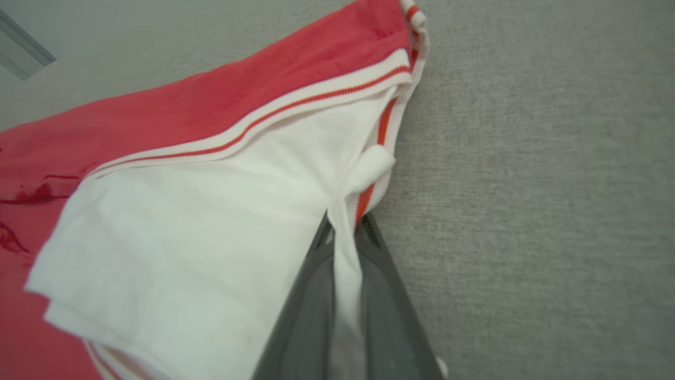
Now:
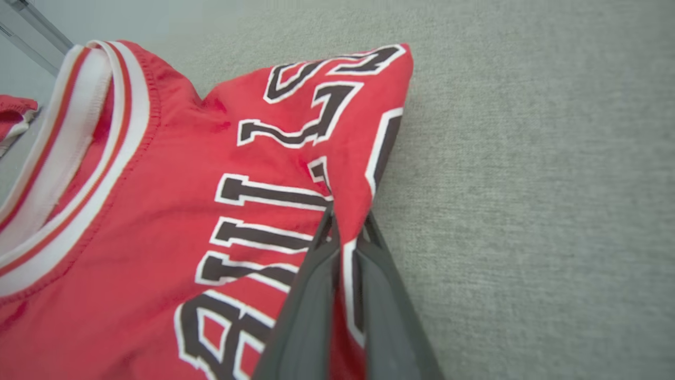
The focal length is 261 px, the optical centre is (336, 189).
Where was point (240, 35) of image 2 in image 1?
[195, 32]
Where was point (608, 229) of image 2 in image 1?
[540, 234]
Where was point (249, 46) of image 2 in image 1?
[201, 43]
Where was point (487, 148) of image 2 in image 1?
[424, 149]
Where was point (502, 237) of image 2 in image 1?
[432, 244]
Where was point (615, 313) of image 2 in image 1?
[544, 326]
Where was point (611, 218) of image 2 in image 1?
[544, 222]
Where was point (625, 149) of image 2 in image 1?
[563, 148]
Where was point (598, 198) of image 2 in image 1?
[531, 200]
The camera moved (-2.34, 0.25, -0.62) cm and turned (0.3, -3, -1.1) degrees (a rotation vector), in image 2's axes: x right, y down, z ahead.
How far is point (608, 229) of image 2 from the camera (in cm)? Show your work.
Match in image 1: (540, 234)
Lens distortion: too large to triangulate
Depth by eye ≈ 8.6 cm
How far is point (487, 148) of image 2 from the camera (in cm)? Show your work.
Match in image 1: (424, 149)
Lens distortion: small
Corrected for the turn = (424, 149) rotated by (-0.3, 3, 1.1) degrees = (440, 151)
Shift in x = 440 - 487 = -47 px
Pixels from centre = 440 - 336 = 104 px
Depth = (focal length * move right - pixels from centre * move ahead) / shift = (261 * (-2.34) - 104 * (-0.62)) / (-47) = (-610.74 - (-64.48)) / (-47) = -546.26 / (-47) = 11.6 cm
